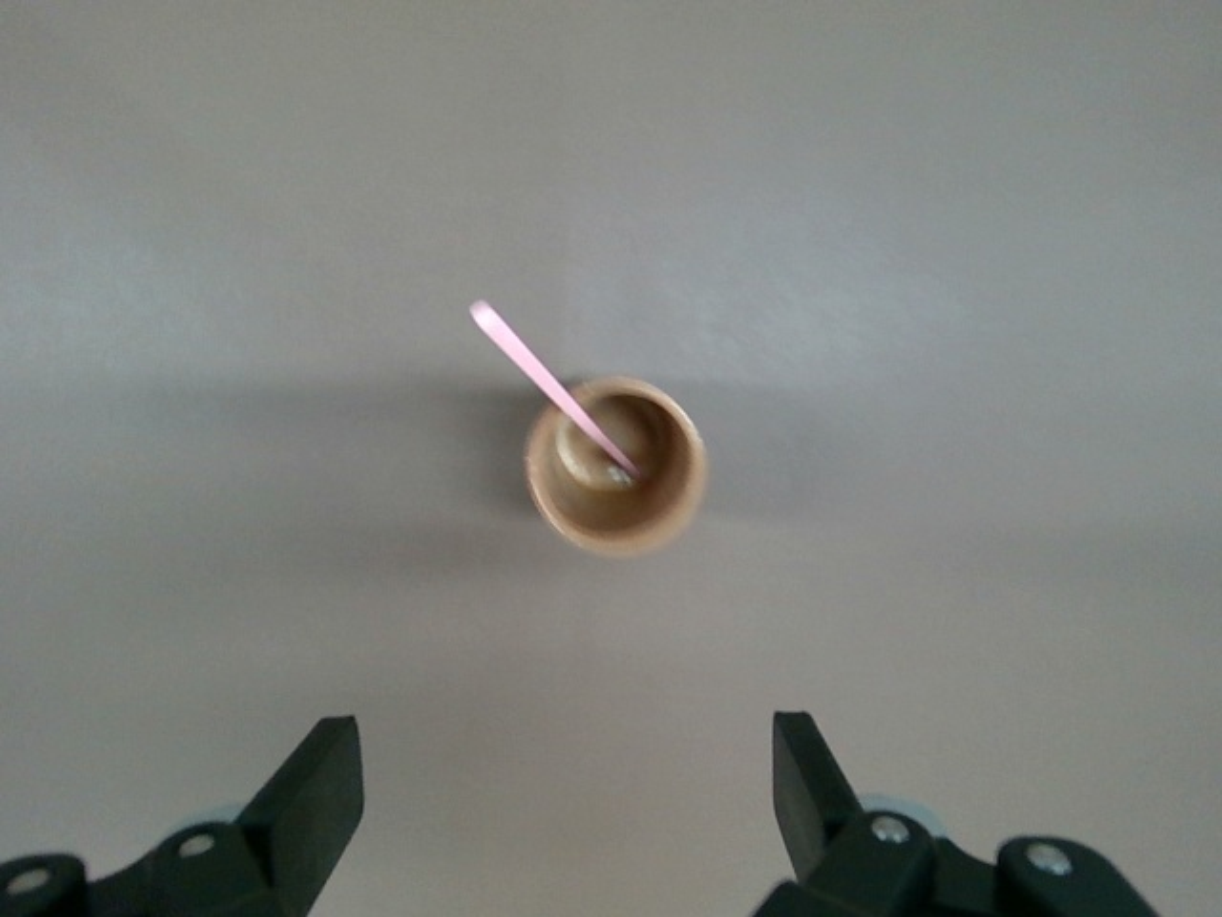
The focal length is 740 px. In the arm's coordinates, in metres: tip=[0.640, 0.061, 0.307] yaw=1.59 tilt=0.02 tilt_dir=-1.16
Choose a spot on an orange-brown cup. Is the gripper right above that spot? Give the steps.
Orange-brown cup: at (613, 514)
Where the gripper would land: (601, 515)
Offset right in the picture: about 0.007 m
Offset up in the picture: about -0.002 m
Picture right, in the arm's axes = (cos(yaw), sin(yaw)) = (cos(1.59), sin(1.59)) = (-0.019, 1.000)
Picture up, in the arm's axes = (-sin(yaw), cos(yaw)) = (-1.000, -0.019)
Move = offset right * picture right + offset up * picture up = 0.007 * (-0.019, 1.000) + (-0.002) * (-1.000, -0.019) = (0.002, 0.007) m
Target = tip + move = (0.640, 0.061) + (0.002, 0.007) = (0.642, 0.068) m
Length of the move = sqrt(0.002^2 + 0.007^2) = 0.007 m
Lined up (within 0.02 m)? 0.007 < 0.02, so yes
